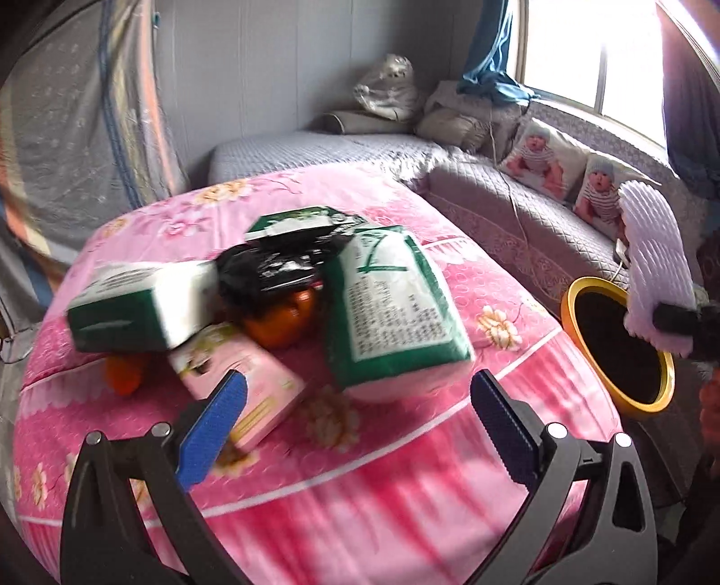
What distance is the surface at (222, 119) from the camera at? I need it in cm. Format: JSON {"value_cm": 135.7}
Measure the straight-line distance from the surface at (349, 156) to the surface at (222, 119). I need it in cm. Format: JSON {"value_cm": 101.7}
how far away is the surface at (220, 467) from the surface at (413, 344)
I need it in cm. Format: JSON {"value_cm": 15.7}
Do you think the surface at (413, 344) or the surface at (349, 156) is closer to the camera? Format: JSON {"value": "surface at (413, 344)"}
